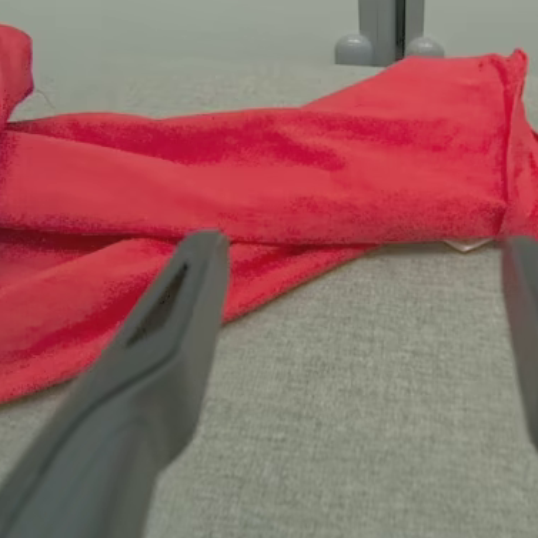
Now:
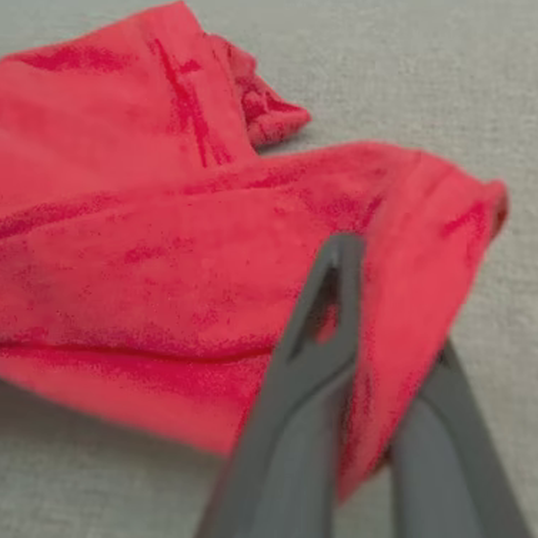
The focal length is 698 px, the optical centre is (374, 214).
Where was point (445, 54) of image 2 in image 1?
hidden
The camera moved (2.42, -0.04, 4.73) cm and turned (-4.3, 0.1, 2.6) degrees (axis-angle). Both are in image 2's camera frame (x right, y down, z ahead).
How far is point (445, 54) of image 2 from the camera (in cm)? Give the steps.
In image 1: hidden, so can't triangulate
Depth by eye ≈ 28.2 cm
